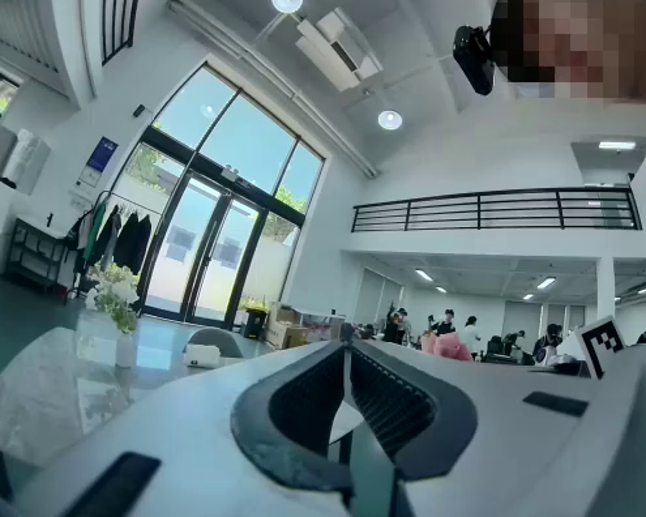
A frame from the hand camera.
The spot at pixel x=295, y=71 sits 3.2 meters from the camera.
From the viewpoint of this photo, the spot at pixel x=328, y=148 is 4.5 meters away.
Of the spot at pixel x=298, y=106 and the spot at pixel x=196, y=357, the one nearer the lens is the spot at pixel x=196, y=357.
